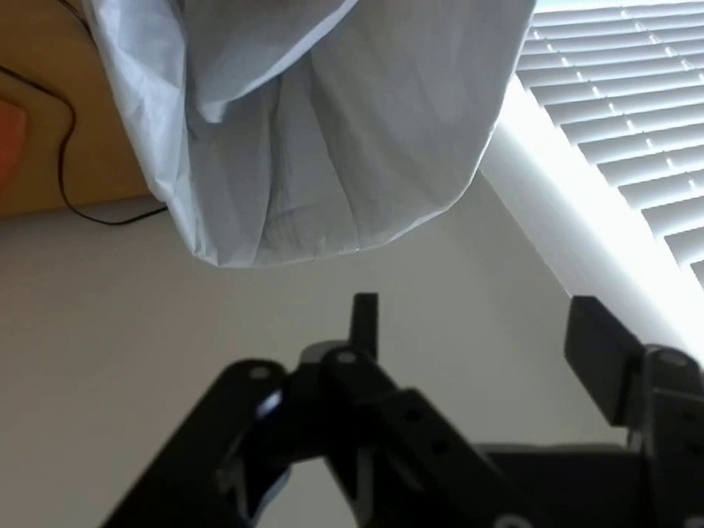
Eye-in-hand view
The camera is separated from the surface at (576, 312) by 0.16m.
The distance between the lens and the bag-lined bin near (400, 147) is 0.39m.
The picture puts the surface at (675, 293) at a depth of 0.61m.
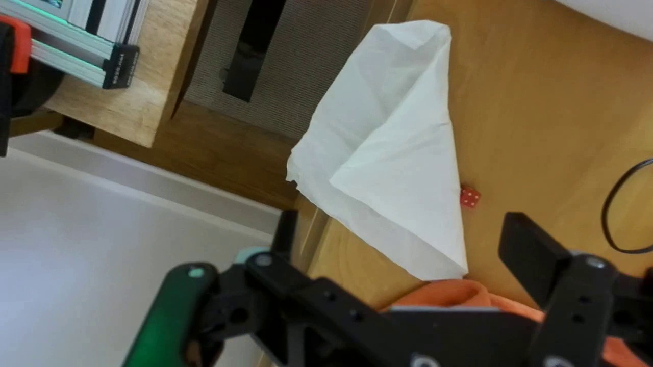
The camera is separated from the small red die near (470, 197) by 0.34m.
The distance between the lens and the napkin near (398, 158) is 0.32m.
The picture puts the surface at (164, 157) at a depth of 1.10m.
